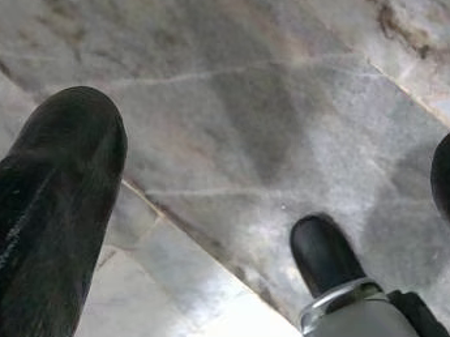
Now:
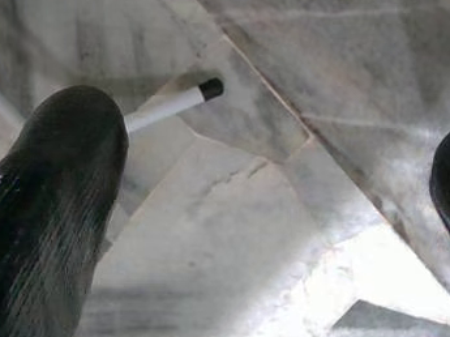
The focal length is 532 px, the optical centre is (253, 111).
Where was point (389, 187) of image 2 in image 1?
[249, 255]
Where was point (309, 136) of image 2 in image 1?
[158, 214]
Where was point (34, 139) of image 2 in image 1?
on the gripper
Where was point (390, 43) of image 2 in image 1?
[229, 105]
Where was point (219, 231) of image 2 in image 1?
out of view
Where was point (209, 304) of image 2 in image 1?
out of view
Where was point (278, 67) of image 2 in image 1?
hidden
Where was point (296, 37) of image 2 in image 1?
[129, 109]
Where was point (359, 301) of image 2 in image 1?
out of view
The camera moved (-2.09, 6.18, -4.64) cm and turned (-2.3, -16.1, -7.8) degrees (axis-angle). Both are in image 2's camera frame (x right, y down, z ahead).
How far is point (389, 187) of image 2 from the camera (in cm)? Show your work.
Match in image 1: (249, 255)
Lens distortion: small
With the camera's turn undone = (249, 255) rotated by (2.3, 16.1, 7.8) degrees = (382, 245)
Shift in y = 245 - 187 = 58 px
Pixels from centre = 245 - 111 = 134 px
Depth = (focal length * move down - pixels from centre * move ahead) / shift = (532 * 6.18 - 134 * (-4.64)) / 58 = (3287.76 - (-621.76)) / 58 = 3909.52 / 58 = 67.4 cm
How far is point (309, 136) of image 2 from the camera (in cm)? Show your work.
Match in image 1: (158, 214)
Lens distortion: small
With the camera's turn undone = (158, 214) rotated by (2.3, 16.1, 7.8) degrees = (297, 187)
Shift in y = 187 - 136 = 51 px
Pixels from centre = 187 - 111 = 76 px
Depth = (focal length * move down - pixels from centre * move ahead) / shift = (532 * 6.18 - 76 * (-4.64)) / 51 = (3287.76 - (-352.64)) / 51 = 3640.4 / 51 = 71.4 cm
